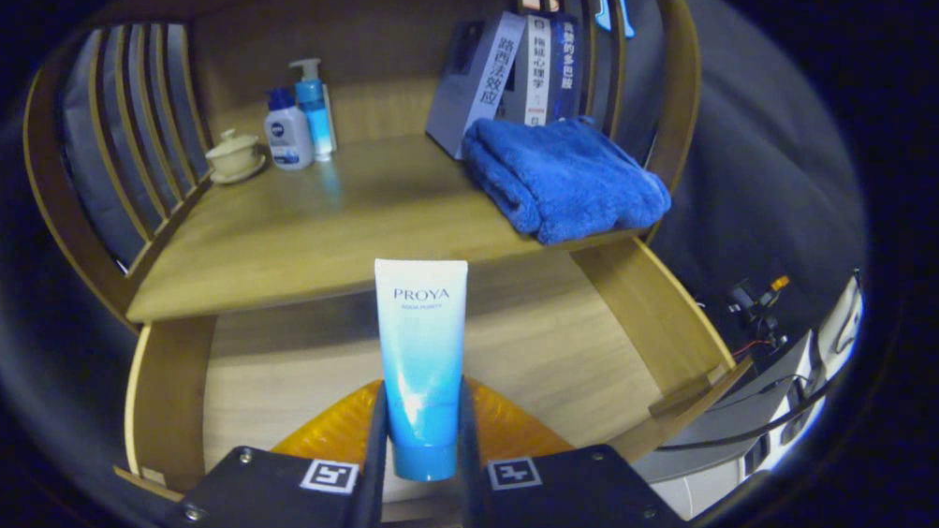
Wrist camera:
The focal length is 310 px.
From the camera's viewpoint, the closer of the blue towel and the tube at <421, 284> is the tube.
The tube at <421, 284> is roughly 3.2 cm across.
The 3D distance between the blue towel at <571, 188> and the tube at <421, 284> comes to 17.0 cm.
